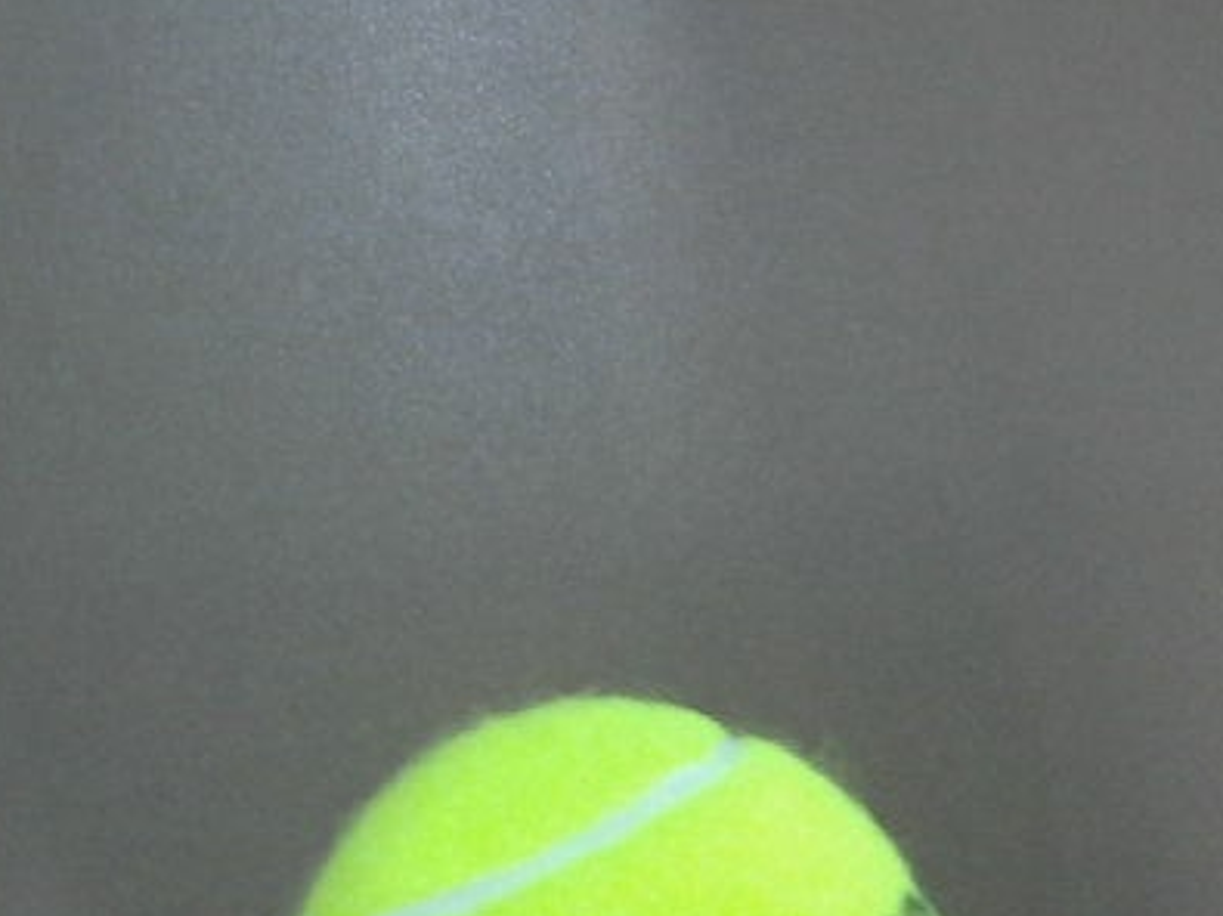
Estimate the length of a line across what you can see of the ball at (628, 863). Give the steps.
Actual size ≈ 5.8 cm
Edge pixels: (329, 863), (905, 863)
Size in pixels = 905 - 329 = 576 px
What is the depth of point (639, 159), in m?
0.214
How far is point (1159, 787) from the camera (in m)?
0.187
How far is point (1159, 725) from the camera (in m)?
0.190
